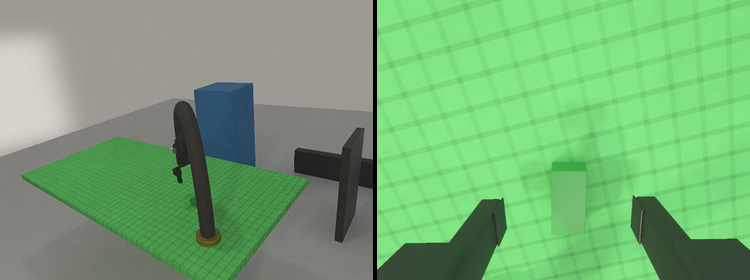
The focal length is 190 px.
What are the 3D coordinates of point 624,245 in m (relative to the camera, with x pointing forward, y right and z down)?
(0.259, 0.082, 0.142)

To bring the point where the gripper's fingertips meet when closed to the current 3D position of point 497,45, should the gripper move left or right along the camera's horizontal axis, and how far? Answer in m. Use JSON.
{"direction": "left", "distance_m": 0.070}

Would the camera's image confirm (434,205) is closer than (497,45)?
No

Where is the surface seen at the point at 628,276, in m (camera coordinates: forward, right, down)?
(0.272, 0.092, 0.192)

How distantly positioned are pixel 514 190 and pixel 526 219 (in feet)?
0.143

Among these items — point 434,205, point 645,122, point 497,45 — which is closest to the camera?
point 497,45

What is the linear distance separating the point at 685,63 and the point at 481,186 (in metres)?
0.267

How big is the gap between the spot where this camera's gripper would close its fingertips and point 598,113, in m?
0.128

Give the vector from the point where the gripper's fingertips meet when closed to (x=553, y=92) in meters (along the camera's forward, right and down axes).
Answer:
(0.094, -0.014, -0.094)

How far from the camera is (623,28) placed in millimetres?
193

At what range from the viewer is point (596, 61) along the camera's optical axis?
0.656 feet

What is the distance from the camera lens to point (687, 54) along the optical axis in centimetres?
20.0

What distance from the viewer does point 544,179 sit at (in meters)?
0.233

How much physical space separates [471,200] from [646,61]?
0.256 meters

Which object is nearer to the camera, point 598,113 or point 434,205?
point 598,113

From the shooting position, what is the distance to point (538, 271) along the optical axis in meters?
0.268

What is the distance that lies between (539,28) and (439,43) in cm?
10.2

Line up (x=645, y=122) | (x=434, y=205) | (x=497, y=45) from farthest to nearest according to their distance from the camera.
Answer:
(x=434, y=205)
(x=645, y=122)
(x=497, y=45)

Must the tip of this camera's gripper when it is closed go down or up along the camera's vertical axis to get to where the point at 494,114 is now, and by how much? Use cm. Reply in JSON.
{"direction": "up", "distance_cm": 7.1}

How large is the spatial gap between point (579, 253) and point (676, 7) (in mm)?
306

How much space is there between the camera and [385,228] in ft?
0.811

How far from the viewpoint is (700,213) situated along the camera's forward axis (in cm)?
24.8

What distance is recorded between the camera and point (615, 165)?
0.753ft

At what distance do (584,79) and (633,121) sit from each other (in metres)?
0.073

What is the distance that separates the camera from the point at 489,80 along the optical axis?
8.01 inches

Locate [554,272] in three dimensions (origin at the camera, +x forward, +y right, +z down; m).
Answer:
(0.268, -0.013, 0.183)
